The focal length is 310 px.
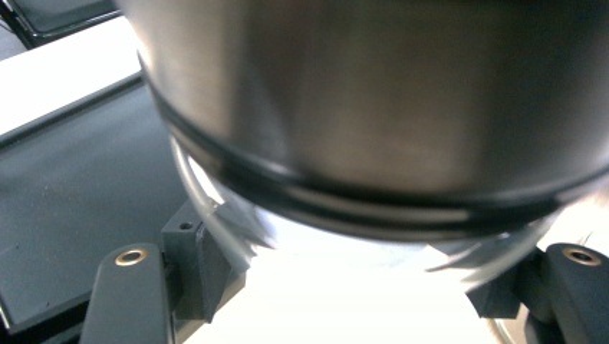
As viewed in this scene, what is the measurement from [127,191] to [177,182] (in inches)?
1.34

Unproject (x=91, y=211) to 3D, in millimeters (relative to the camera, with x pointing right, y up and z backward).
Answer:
(-143, -26, -207)

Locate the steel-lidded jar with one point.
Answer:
[374, 108]

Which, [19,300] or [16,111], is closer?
[19,300]

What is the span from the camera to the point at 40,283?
17.9 cm

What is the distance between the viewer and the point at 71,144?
0.236 metres

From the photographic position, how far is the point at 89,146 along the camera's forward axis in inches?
9.27

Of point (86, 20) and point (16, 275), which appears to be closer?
point (16, 275)

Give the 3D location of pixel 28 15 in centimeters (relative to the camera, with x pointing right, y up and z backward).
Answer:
(-72.8, 41.5, -81.7)

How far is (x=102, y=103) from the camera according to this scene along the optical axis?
10.23 inches

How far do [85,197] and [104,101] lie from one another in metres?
0.093

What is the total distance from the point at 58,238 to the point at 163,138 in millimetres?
95

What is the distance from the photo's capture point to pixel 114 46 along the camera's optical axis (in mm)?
308

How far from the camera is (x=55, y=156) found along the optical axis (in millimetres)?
229

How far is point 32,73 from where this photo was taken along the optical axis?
279 mm

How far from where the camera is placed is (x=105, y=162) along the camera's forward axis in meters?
0.228

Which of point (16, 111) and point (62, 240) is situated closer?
point (62, 240)
